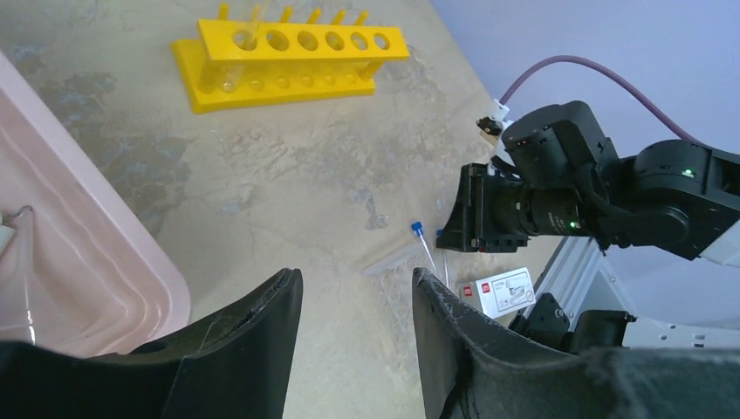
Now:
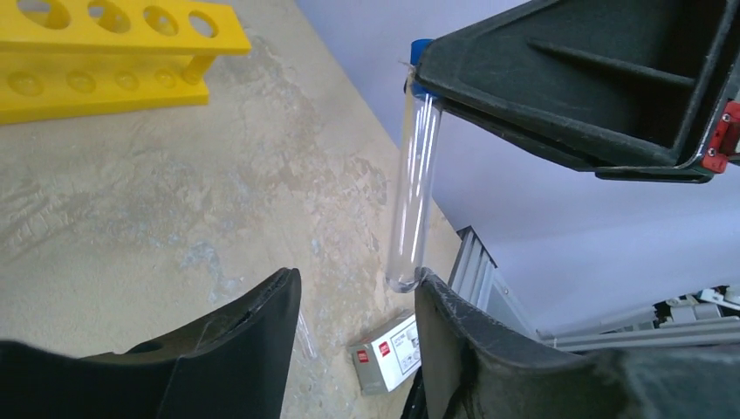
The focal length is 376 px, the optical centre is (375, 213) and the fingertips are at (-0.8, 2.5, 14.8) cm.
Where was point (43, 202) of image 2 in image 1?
[285, 150]
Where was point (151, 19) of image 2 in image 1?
[354, 40]
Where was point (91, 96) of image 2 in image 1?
[311, 88]
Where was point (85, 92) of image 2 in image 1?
[308, 86]
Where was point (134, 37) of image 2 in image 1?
[346, 53]
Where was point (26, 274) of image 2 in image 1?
[277, 189]
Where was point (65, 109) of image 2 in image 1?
[298, 96]
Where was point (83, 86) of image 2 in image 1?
[307, 83]
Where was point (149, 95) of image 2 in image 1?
[339, 88]
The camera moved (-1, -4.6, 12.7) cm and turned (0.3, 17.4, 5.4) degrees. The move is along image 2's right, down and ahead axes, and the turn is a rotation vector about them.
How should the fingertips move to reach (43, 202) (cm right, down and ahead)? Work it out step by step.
Same point in image 1: (285, 150)
Lens distortion: small
Corrected for the turn = (285, 150) rotated by (-0.3, -17.4, -5.4) degrees = (144, 159)
Parallax in x = 144 - 43 = 101 px
Pixels from centre = 144 - 375 = -231 px
Depth = (focal length * move right - pixels from centre * move ahead) / parallax = (376 * (-1) - (-231) * 12.7) / 101 = (-376 - (-2933.7)) / 101 = 2557.7 / 101 = 25.3 cm
Right of the camera: about -22.7 cm
Down from the camera: about -0.7 cm
Offset = (right, down, depth) - fingertips = (-22.7, -0.7, 25.3) - (-0.8, 2.5, 14.8) = (-21.9, -3.2, 10.5) cm
Is that point where the fingertips would close? no
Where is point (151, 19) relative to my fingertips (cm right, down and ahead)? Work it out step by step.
Same point in image 1: (354, 40)
Lens distortion: small
Corrected for the turn = (354, 40) rotated by (-0.3, -17.4, -5.4) degrees = (216, 38)
Parallax in x = 216 - 151 = 65 px
Pixels from centre = 216 - 375 = -159 px
Depth = (focal length * move right - pixels from centre * move ahead) / parallax = (376 * (-1) - (-159) * 12.7) / 65 = (-376 - (-2019.3)) / 65 = 1643.3 / 65 = 25.3 cm
Right of the camera: about -15.3 cm
Down from the camera: about -13.2 cm
Offset = (right, down, depth) - fingertips = (-15.3, -13.2, 25.3) - (-0.8, 2.5, 14.8) = (-14.5, -15.7, 10.5) cm
Is that point where the fingertips would close? no
